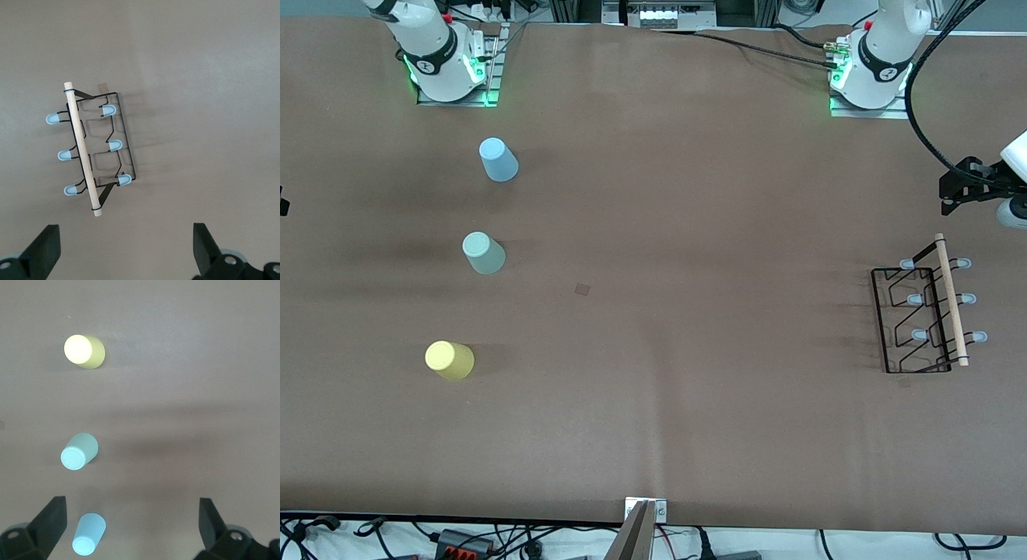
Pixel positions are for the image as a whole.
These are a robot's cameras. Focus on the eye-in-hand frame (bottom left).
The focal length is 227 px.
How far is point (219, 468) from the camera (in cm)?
58.8
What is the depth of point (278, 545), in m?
0.098
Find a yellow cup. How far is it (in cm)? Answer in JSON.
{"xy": [83, 351], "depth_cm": 45.1}
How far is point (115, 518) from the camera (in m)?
0.626
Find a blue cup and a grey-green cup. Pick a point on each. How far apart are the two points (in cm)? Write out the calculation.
Blue cup: pixel (89, 535), depth: about 55.5 cm
Grey-green cup: pixel (79, 451), depth: about 49.2 cm
Offset across the image: about 21.6 cm
Depth offset = 55.5 - 49.2 = 6.3 cm
Straight-line distance = sqrt(offset across the image^2 + depth offset^2) = sqrt(21.6^2 + 6.3^2) = 22.5 cm
